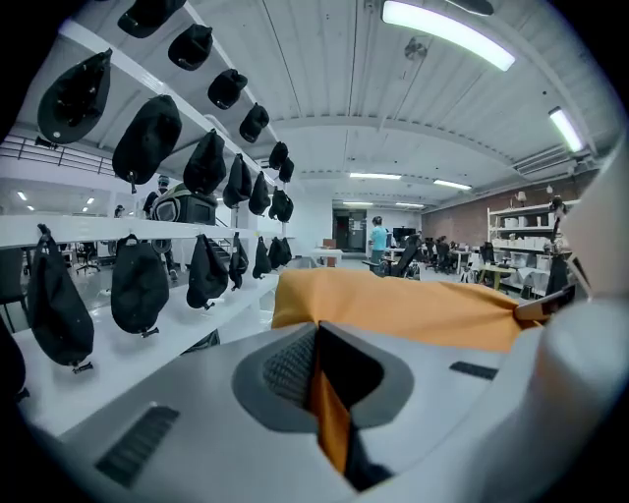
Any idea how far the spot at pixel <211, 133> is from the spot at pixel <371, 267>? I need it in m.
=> approximately 1.91 meters
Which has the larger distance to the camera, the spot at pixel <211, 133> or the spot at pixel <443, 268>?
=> the spot at pixel <443, 268>
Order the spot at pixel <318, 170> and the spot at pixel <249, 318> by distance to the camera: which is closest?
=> the spot at pixel <249, 318>
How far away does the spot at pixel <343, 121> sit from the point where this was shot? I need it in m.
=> approximately 1.75 meters
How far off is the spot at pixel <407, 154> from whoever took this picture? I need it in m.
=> approximately 2.53 meters
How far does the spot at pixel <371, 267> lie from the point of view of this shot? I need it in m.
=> approximately 1.81 meters
